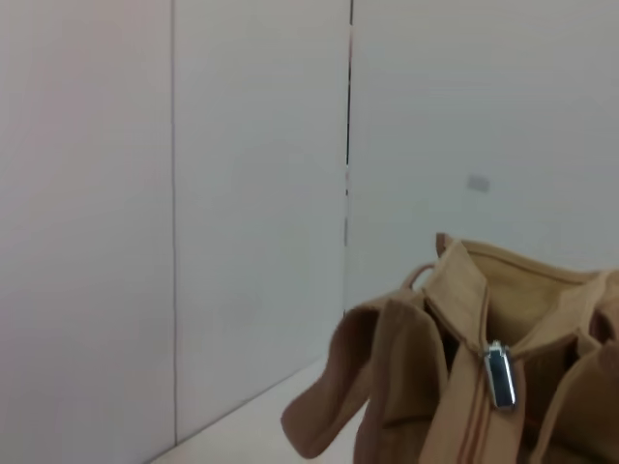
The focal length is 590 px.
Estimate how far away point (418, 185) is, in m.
0.913
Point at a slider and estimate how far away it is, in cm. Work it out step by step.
Position in the image: (497, 377)
Edges: (487, 378), (512, 373)
Apparent size = √((512 - 487)² + (378 - 373)²) = 25 px
Actual size ≈ 1.0 cm
Distance from the camera = focal length · actual size / apparent size = 590 · 1.0 / 25 = 23.6 cm
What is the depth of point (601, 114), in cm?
79.2
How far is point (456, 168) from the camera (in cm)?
88.5
